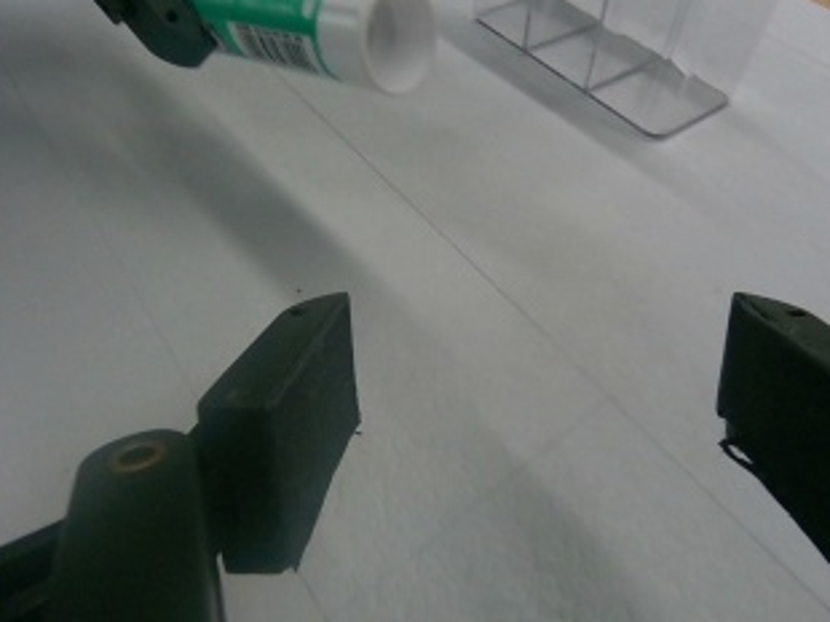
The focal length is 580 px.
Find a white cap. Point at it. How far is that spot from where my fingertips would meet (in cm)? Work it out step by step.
Where the fingertips would meet: at (532, 333), depth ≈ 11.2 cm
White cap: at (376, 17), depth ≈ 13.1 cm
Forward = object depth − fingertip depth = 13.1 − 11.2 = 1.9 cm
Right of the fingertips ≈ -3.4 cm
Down from the fingertips ≈ -7.0 cm
Distance = √(forward² + right² + down²) = √(1.9² + (-3.4)² + (-7.0)²) = 8.0 cm
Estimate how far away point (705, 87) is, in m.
0.265
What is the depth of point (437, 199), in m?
0.215
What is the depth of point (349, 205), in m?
0.210
